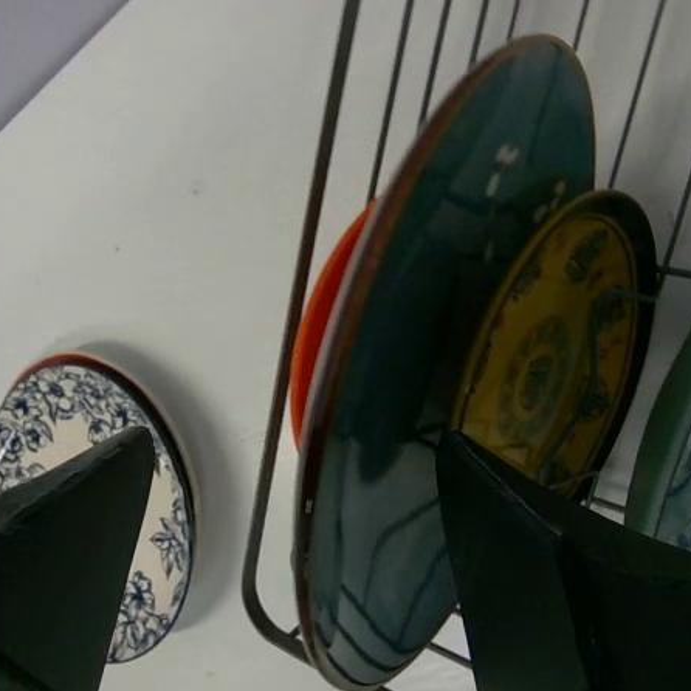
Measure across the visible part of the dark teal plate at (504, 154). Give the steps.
Physical size ≈ 16.3 cm
Edge pixels: (323, 673), (531, 37)
Apparent size = √((531 − 323)² + (673 − 37)²) = 669 px
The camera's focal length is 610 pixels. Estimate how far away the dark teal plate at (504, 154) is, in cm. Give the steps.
Distance from the camera = focal length × physical size / apparent size = 610 × 16.3 / 669 = 14.9 cm
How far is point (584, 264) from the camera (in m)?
0.240
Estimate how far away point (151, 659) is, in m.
0.459
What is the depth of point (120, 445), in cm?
13.1
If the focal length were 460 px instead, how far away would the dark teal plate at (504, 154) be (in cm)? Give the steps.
Distance from the camera = focal length × physical size / apparent size = 460 × 16.3 / 669 = 11.2 cm
